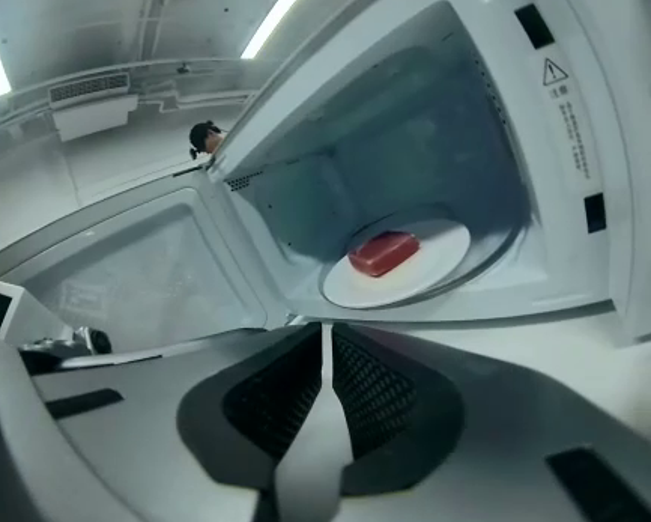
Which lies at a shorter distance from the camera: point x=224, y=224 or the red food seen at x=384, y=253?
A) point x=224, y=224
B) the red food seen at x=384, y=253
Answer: B
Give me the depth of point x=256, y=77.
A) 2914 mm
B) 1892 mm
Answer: A
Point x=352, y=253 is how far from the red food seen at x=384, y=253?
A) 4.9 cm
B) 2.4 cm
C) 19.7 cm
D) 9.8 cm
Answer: A
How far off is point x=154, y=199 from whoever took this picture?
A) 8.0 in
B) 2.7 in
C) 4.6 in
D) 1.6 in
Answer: A
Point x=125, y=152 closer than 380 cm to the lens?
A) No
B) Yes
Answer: B
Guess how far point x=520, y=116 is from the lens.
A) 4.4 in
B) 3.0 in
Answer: B
